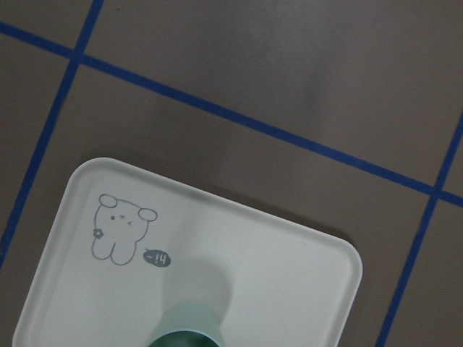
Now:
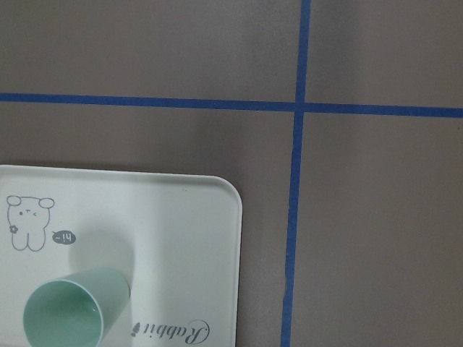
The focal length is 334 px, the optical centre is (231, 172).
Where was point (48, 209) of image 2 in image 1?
[148, 222]
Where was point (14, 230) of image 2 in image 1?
[99, 234]
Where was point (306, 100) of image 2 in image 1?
[444, 188]
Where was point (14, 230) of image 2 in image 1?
[98, 235]
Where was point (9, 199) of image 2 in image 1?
[102, 198]
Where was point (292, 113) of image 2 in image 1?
[428, 196]
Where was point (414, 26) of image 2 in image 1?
out of view
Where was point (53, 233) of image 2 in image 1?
[146, 250]
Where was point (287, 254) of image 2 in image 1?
[382, 330]
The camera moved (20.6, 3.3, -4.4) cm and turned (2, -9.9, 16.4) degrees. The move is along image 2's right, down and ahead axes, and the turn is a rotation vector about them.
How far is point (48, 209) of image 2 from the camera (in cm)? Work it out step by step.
Match in image 1: (148, 222)
Lens distortion: small
With the camera's turn undone = (148, 222) rotated by (-2, 9.9, -16.4) degrees = (225, 246)
Shift in x = 225 − 48 = 177 px
Pixels from centre = 225 − 231 = -6 px
Depth = (focal length × move right − pixels from centre × move ahead) / shift = (334 × 20.6 − (-6) × (-4.4)) / 177 = (6880.4 − 26.4) / 177 = 6854 / 177 = 38.7 cm
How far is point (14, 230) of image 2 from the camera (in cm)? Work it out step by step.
Match in image 1: (99, 234)
Lens distortion: small
With the camera's turn undone = (99, 234) rotated by (-2, 9.9, -16.4) degrees = (184, 268)
Shift in x = 184 − 14 = 170 px
Pixels from centre = 184 − 231 = -47 px
Depth = (focal length × move right − pixels from centre × move ahead) / shift = (334 × 20.6 − (-47) × (-4.4)) / 170 = (6880.4 − 206.8) / 170 = 6673.6 / 170 = 39.3 cm
